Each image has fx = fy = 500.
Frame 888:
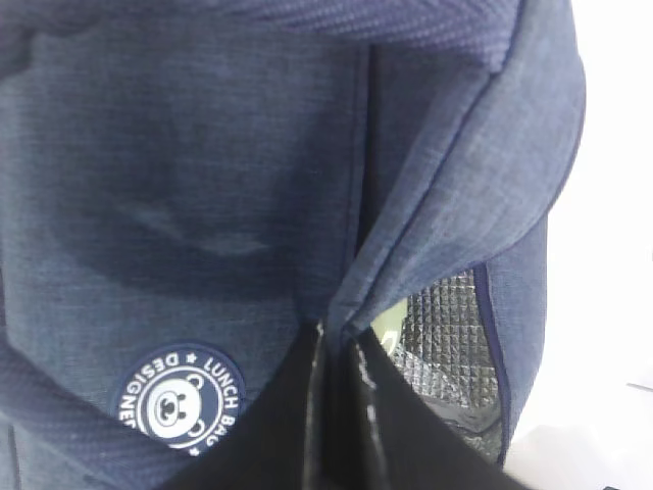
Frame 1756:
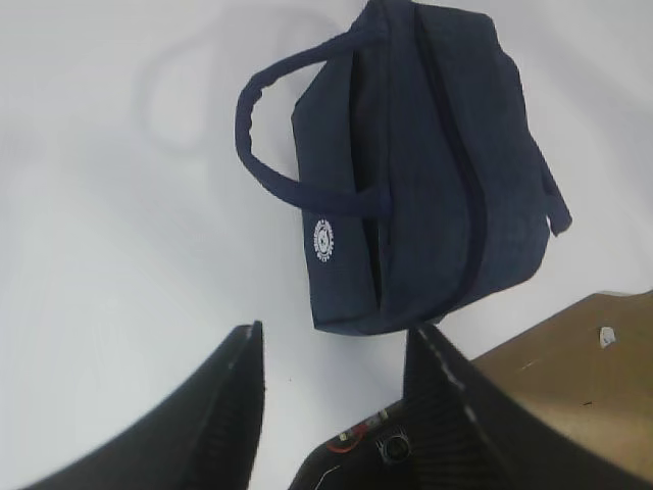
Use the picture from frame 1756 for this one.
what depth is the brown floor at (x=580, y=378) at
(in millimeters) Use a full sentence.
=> The brown floor at (x=580, y=378) sits 480 mm from the camera.
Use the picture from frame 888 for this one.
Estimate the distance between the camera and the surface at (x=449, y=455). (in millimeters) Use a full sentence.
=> Looking through the camera, the surface at (x=449, y=455) is about 68 mm away.
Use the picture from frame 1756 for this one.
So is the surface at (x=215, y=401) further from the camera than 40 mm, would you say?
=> yes
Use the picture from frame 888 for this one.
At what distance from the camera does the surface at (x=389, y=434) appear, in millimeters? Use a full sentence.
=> The photo places the surface at (x=389, y=434) at a depth of 73 mm.
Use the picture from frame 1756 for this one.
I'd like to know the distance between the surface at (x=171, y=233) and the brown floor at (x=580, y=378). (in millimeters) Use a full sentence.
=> distance from the surface at (x=171, y=233) to the brown floor at (x=580, y=378) is roughly 406 mm
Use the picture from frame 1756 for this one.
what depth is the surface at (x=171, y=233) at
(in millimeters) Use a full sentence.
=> The range from the camera to the surface at (x=171, y=233) is 453 mm.
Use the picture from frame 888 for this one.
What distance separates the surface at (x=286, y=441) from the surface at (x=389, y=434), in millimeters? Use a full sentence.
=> From the surface at (x=286, y=441) to the surface at (x=389, y=434) it is 15 mm.
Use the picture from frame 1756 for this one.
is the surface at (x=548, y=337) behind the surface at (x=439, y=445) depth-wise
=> yes
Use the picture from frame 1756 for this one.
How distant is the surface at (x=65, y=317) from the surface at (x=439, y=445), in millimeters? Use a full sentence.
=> The surface at (x=439, y=445) and the surface at (x=65, y=317) sit about 404 mm from each other.
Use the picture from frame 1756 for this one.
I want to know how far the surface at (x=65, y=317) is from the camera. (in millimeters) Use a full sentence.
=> Measured from the camera, the surface at (x=65, y=317) is 419 mm away.
